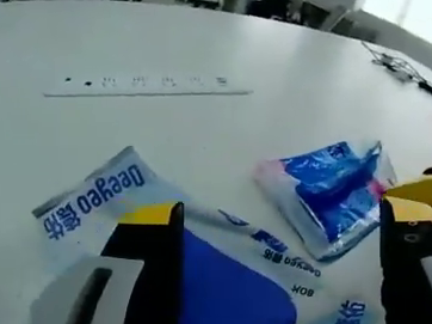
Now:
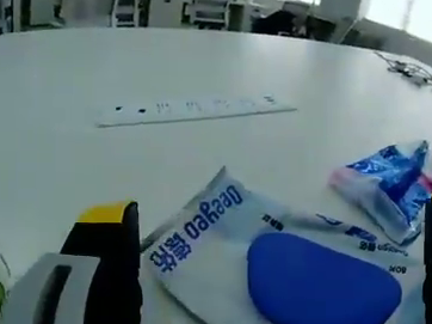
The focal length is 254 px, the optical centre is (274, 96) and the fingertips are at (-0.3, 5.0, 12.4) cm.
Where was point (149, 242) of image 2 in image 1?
[45, 209]
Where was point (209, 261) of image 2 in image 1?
[93, 237]
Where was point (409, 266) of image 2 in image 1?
[318, 289]
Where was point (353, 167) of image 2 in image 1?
[285, 163]
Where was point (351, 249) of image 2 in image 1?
[250, 256]
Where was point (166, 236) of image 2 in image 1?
[60, 205]
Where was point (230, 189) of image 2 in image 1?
[133, 169]
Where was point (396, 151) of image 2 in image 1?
[348, 149]
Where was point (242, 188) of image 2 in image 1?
[147, 170]
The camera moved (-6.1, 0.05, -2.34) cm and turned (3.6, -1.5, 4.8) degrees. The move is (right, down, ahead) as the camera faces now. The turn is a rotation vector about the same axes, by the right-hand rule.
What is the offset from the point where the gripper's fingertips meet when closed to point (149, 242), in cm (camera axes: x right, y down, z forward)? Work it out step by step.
Same point in image 1: (45, 209)
Lens distortion: too large to triangulate
Depth by eye ≈ 12.2 cm
Right of the camera ≈ -7.6 cm
Down from the camera ≈ 8.9 cm
From the fingertips = (right, down, depth) - fingertips = (-7.6, 8.9, 12.2) - (-0.3, 5.0, 12.4) = (-7.3, 3.9, -0.2) cm
Would closing now pinch that exact spot? no
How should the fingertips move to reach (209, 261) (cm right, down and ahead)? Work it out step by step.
Same point in image 1: (93, 237)
Lens distortion: too large to triangulate
Depth by eye ≈ 13.0 cm
Right of the camera ≈ -4.0 cm
Down from the camera ≈ 10.2 cm
From the fingertips = (right, down, depth) - fingertips = (-4.0, 10.2, 13.0) - (-0.3, 5.0, 12.4) = (-3.7, 5.2, 0.6) cm
Would closing now pinch that exact spot? no
